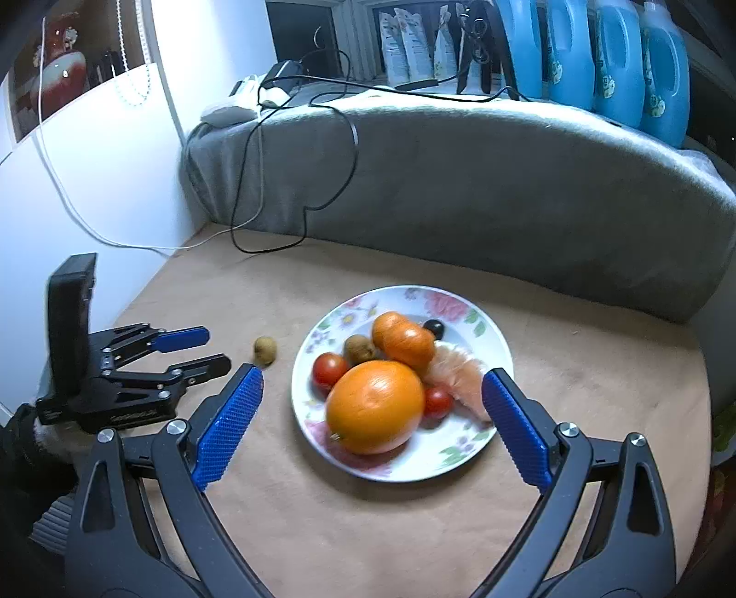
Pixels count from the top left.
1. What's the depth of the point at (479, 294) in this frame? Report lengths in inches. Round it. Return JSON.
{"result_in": 12}
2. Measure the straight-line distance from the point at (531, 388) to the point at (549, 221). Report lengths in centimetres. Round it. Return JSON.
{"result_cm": 16}
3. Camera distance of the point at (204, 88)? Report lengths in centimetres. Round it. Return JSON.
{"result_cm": 38}
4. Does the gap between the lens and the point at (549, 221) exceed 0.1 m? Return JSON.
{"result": true}
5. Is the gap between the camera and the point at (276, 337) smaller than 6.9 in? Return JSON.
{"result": false}
